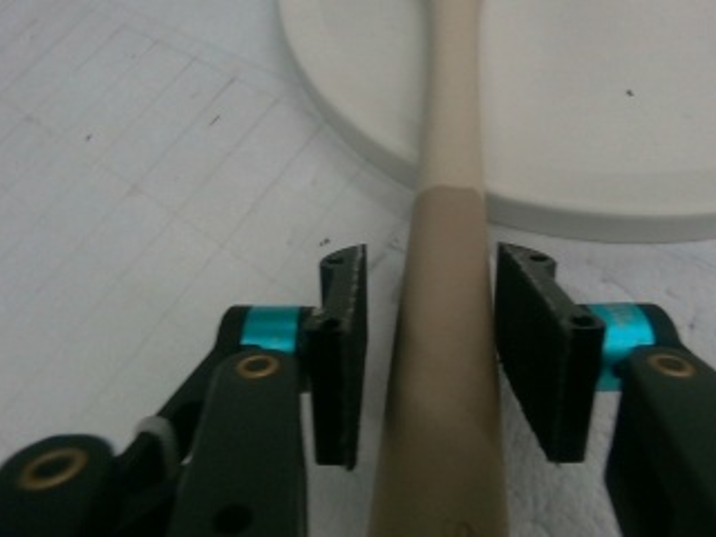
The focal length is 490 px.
Query: the spot at (224,383) vs the spot at (238,209), which is further away
Result: The spot at (238,209).
Query: which is nearer, the spot at (488,410) or the spot at (513,43)
Result: The spot at (488,410).
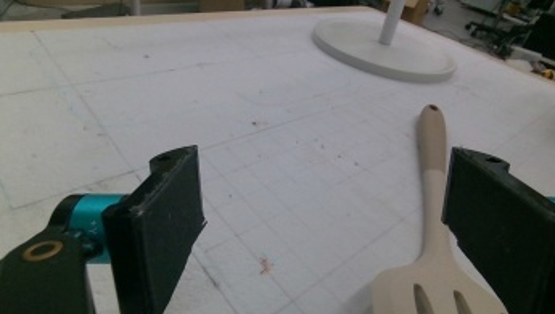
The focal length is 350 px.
Query: the spot at (309,206) vs the spot at (394,36), which is further away
Result: The spot at (394,36).
Query: which is nearer, the spot at (65,4) or the spot at (443,78)
Result: The spot at (443,78).
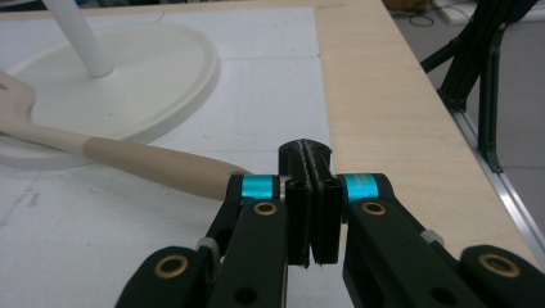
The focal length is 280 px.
Query: the spot at (89,127) vs the spot at (357,184), which is further away
Result: The spot at (89,127).
Query: which is nearer, the spot at (165,14) or the spot at (22,267)
Result: The spot at (22,267).
